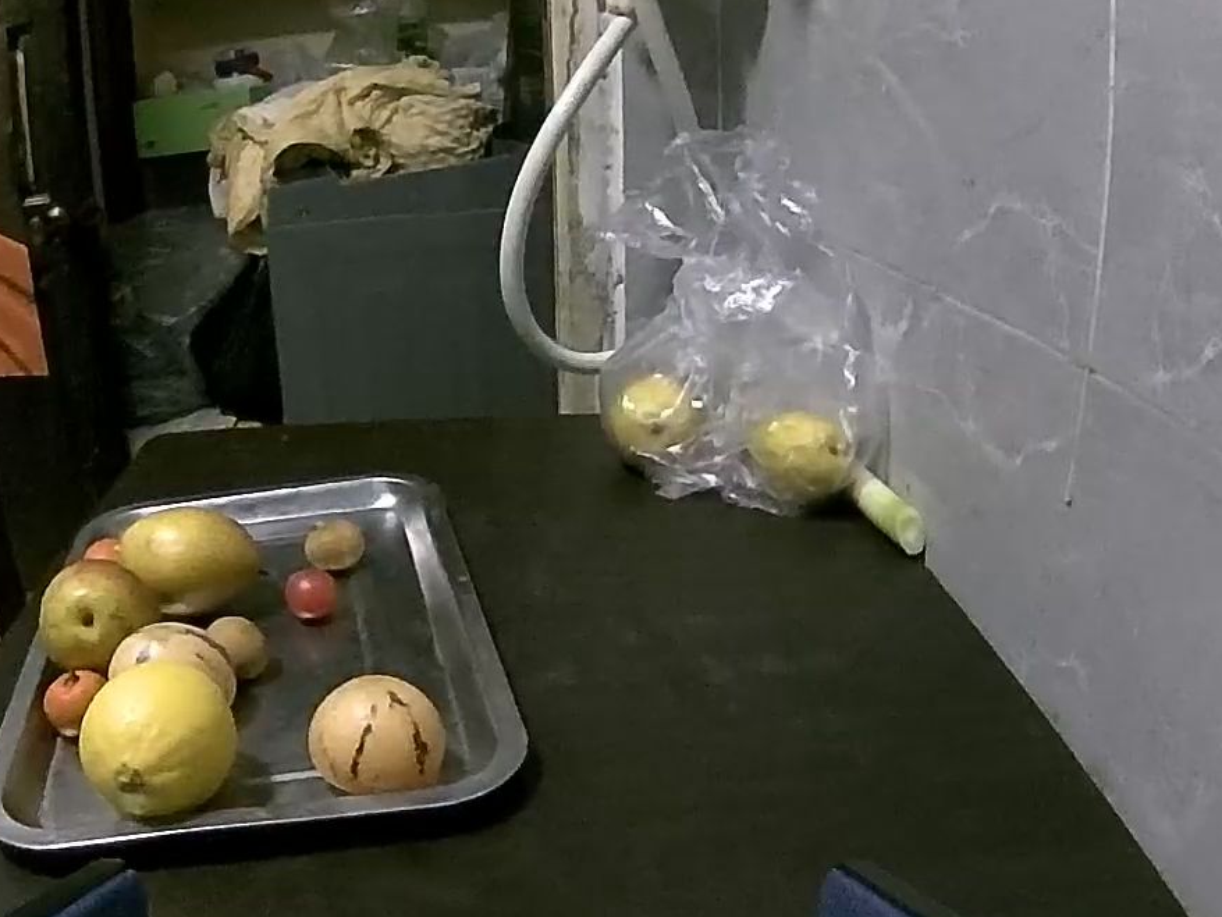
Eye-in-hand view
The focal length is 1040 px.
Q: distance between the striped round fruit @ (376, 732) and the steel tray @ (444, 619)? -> 129 mm
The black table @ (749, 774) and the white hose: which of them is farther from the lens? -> The white hose
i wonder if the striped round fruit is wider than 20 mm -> Yes
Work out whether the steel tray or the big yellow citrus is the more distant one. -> The steel tray
